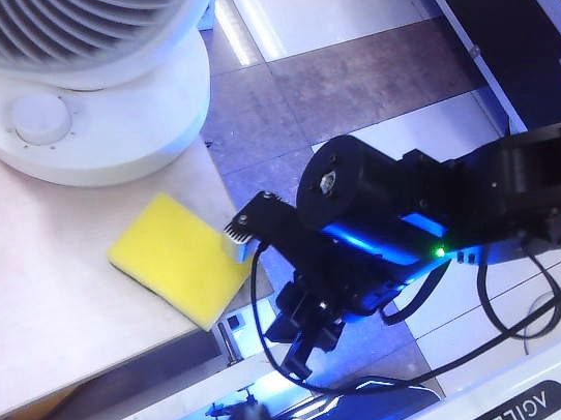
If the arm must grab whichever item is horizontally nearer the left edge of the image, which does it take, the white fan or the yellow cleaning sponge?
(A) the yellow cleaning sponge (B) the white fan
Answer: B
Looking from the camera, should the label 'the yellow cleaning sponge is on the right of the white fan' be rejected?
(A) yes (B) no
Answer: B
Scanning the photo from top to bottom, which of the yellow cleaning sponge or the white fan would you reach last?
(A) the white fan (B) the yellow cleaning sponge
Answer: B
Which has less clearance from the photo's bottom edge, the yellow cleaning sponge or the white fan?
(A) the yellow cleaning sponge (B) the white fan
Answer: A
